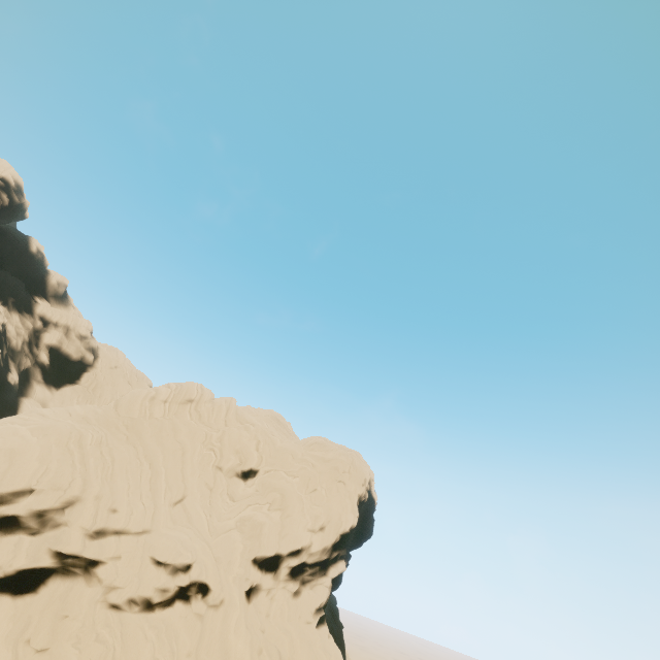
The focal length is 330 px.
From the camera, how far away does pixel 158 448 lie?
35.8m

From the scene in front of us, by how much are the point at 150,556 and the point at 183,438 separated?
1289cm

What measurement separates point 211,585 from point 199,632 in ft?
9.88

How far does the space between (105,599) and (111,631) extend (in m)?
2.23

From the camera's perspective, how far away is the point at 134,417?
3912cm

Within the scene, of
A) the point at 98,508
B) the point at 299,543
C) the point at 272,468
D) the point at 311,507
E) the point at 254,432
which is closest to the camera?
the point at 98,508

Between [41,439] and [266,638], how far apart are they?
25.3 m

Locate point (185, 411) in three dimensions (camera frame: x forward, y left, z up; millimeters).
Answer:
(43594, 19140, -10830)

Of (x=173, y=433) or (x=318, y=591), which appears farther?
(x=173, y=433)

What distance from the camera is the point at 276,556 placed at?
30891mm

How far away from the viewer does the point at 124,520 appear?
28109 millimetres

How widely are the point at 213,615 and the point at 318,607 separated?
32.0 ft

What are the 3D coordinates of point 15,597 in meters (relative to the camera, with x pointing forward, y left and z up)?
(23.77, 22.61, -19.27)

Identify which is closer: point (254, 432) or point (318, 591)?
point (318, 591)

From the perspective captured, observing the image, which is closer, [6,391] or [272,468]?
[272,468]

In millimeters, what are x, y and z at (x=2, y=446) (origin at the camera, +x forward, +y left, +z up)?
(27266, 27053, -9586)

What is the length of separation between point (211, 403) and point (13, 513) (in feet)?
73.5

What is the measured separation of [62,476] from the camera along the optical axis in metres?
26.7

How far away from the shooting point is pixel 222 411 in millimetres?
45406

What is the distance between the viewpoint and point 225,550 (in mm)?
29906

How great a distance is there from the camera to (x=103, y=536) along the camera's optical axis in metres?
27.0

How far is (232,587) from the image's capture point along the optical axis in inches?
1105

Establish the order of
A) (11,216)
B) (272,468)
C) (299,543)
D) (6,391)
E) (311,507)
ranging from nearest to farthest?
(299,543) → (311,507) → (272,468) → (6,391) → (11,216)
